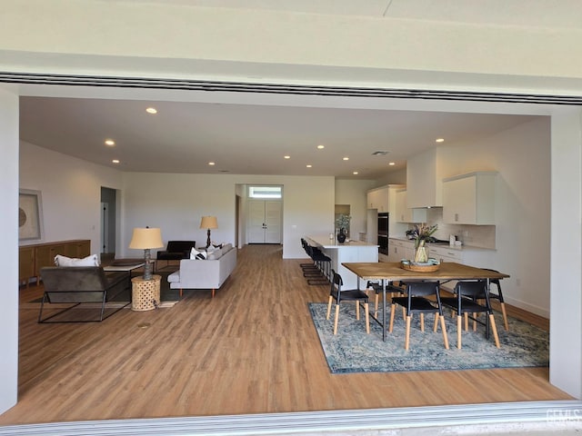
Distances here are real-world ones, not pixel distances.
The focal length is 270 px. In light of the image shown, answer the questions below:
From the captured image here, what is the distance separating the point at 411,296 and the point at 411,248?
3.57 meters

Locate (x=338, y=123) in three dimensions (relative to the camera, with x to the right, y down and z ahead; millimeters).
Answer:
(718, -1416, 4051)

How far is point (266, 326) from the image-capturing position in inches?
136

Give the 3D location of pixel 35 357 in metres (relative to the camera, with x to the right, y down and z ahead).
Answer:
(-2.53, 1.38, 2.67)

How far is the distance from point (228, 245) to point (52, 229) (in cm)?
402

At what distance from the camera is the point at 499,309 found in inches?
164

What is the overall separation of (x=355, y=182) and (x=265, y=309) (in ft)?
24.6

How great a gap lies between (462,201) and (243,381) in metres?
4.77

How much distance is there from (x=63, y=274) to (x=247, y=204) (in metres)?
9.65

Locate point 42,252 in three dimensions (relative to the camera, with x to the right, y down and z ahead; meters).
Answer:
(-5.01, 0.69, 5.42)

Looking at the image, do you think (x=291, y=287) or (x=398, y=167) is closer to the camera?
(x=291, y=287)

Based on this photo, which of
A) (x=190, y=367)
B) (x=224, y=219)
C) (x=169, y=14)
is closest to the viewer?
(x=169, y=14)

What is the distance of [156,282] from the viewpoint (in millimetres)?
4230

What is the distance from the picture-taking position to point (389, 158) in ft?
21.4

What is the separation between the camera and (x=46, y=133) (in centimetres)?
477

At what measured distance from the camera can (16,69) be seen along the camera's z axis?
1.71 meters

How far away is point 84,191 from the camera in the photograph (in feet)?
23.4

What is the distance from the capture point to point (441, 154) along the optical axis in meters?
5.51

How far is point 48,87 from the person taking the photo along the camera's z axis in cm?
185

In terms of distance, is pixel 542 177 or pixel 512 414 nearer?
pixel 512 414

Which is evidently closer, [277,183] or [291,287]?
[291,287]

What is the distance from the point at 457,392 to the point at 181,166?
7.84 m

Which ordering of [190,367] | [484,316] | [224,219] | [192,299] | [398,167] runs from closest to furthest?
1. [190,367]
2. [484,316]
3. [192,299]
4. [398,167]
5. [224,219]
